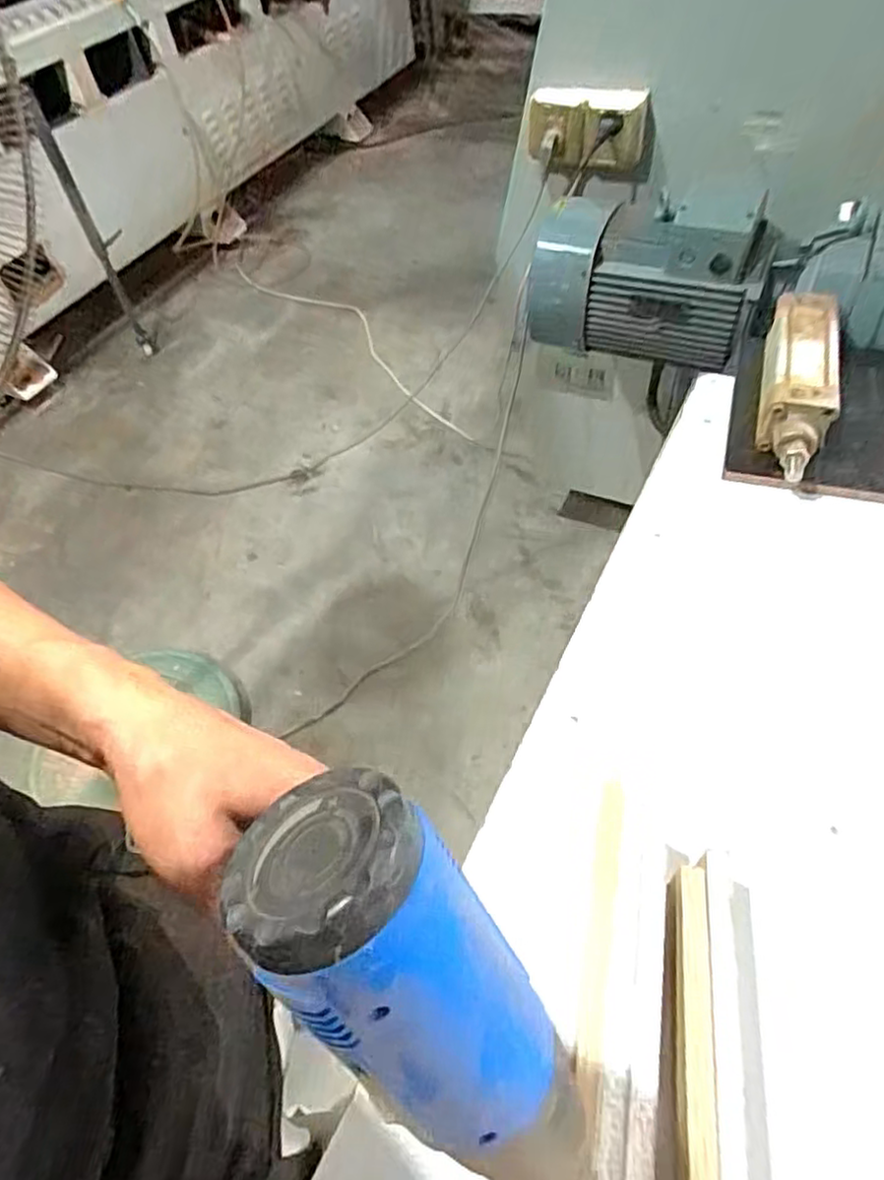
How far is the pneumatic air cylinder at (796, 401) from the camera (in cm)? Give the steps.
Opposite edges: (810, 293), (790, 485)
Actual span ≈ 21.2 cm
Span in pixels = sqrt((810 - 790)^2 + (485 - 293)^2) = 193 px
Focal length ≈ 680 px
Distance from the camera = focal length * actual span / span in pixels = 680 * 21.2 / 193 = 74.7 cm
